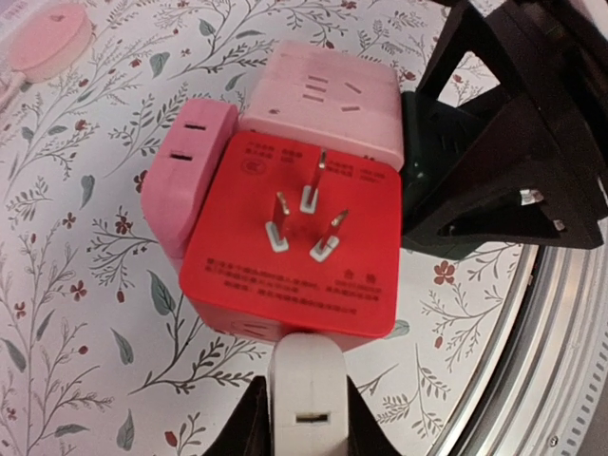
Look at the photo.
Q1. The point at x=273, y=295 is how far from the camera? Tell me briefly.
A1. About 81 millimeters.

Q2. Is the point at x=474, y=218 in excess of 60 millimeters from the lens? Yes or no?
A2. yes

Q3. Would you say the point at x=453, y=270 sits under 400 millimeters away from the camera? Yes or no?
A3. yes

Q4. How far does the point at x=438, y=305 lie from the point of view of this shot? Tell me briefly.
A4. Approximately 208 millimeters.

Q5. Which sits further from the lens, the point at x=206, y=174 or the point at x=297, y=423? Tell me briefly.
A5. The point at x=206, y=174 is deeper.

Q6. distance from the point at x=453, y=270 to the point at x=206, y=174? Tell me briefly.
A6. My estimate is 192 millimeters.

